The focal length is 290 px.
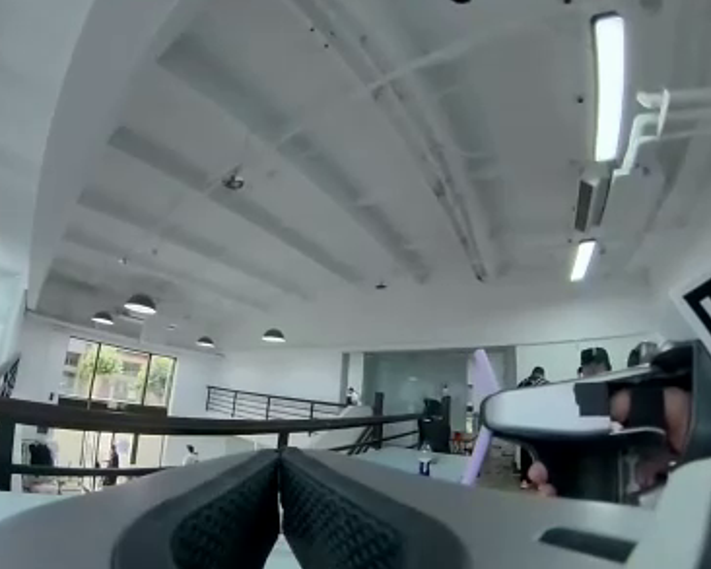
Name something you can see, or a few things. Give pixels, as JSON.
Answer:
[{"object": "straw", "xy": [484, 375]}]

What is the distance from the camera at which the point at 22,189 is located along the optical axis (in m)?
2.452

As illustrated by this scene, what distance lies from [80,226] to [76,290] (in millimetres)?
2305

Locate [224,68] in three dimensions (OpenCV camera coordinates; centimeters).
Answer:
(-95.3, -179.7, 195.1)

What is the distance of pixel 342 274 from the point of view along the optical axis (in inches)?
229.80

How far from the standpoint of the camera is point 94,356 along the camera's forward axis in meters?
4.789

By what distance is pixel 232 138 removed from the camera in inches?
106.61

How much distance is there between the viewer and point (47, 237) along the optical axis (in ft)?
5.137

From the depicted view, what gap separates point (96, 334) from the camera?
15.803 feet

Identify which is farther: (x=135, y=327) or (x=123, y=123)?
(x=135, y=327)

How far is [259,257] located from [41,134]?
387.2 centimetres

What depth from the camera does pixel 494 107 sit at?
2.318m

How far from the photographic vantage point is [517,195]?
341.4 centimetres

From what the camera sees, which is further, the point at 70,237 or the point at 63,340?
the point at 63,340

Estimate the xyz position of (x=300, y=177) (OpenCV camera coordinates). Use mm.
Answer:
(-616, -1280, 3361)

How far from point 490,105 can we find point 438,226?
2.086 meters

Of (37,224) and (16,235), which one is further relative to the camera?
(16,235)

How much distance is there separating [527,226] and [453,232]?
1.096m
